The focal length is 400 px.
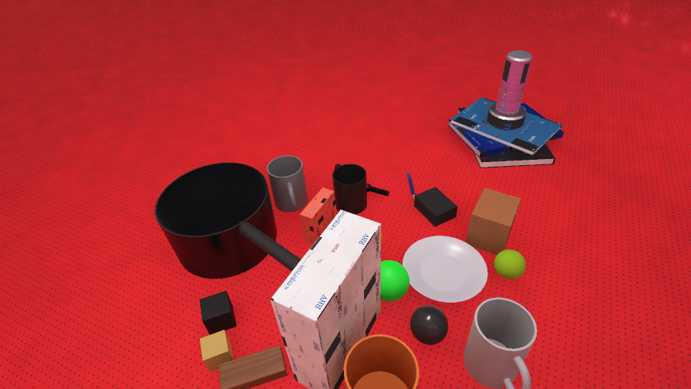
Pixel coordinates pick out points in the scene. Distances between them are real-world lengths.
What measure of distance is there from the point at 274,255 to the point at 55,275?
0.47 m

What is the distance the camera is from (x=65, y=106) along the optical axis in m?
1.27

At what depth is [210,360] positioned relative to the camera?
0.58m

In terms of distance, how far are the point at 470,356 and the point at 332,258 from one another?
251 mm

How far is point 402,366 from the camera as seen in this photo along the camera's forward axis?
0.55 meters

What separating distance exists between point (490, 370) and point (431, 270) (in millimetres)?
208

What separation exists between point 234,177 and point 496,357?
57.4 centimetres

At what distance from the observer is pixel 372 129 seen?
42.21 inches

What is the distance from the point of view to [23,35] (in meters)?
1.81

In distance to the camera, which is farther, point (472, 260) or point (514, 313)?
point (472, 260)

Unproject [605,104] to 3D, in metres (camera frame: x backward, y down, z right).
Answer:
(-1.099, -0.245, 0.710)

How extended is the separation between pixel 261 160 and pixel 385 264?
1.567 ft

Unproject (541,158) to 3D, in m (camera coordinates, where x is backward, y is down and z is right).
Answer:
(-0.910, -0.081, 0.443)

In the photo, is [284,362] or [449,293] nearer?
[284,362]

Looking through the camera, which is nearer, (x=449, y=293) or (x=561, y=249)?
(x=449, y=293)

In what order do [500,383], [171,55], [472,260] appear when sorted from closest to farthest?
[500,383]
[472,260]
[171,55]

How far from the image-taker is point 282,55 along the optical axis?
1.48 metres

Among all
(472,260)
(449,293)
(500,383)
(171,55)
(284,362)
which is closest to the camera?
(500,383)

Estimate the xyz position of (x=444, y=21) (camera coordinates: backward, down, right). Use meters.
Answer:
(-1.646, -0.707, 0.405)

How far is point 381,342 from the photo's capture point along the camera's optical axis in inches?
20.80

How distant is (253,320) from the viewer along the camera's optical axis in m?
0.66

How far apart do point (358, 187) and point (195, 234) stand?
0.34 meters

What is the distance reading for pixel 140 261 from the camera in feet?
2.53
